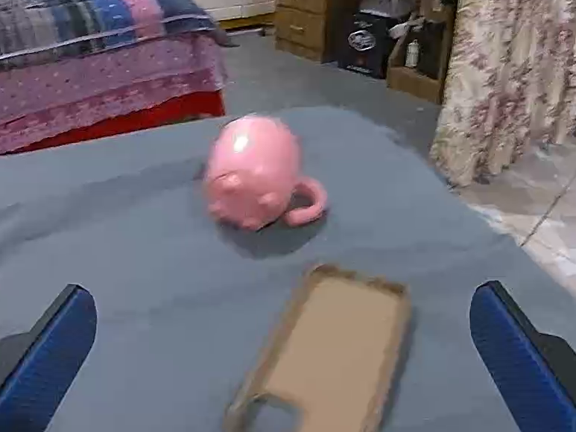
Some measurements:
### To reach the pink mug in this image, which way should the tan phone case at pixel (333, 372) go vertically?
up

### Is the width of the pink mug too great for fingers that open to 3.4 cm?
yep

